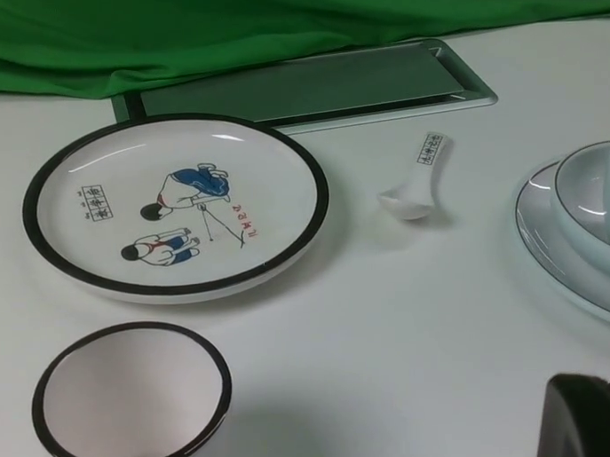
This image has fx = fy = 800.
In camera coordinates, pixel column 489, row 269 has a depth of 49.6 cm.
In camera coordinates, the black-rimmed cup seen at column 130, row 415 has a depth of 36.1 cm.
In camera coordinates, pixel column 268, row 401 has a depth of 41.2 cm.
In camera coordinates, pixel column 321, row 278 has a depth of 48.6 cm.
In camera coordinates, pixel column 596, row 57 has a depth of 72.0 cm.
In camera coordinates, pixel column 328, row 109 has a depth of 63.5 cm.
